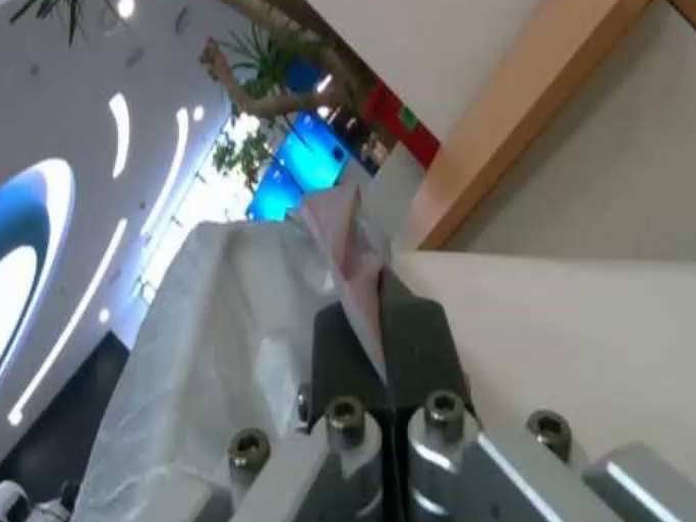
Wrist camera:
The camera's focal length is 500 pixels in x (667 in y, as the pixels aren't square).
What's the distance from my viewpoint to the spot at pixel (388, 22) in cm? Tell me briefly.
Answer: It's about 74.5 cm away.
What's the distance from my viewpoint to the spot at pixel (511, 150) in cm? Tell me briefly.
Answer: It's about 34.3 cm away.
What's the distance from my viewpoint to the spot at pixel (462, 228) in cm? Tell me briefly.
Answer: It's about 40.6 cm away.
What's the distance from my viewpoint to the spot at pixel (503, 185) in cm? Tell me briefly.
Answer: It's about 37.2 cm away.
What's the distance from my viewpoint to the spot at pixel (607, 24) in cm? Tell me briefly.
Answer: It's about 27.6 cm away.
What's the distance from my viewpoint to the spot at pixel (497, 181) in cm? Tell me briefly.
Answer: It's about 37.2 cm away.
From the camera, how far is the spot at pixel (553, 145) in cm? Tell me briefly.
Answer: About 34.1 cm.
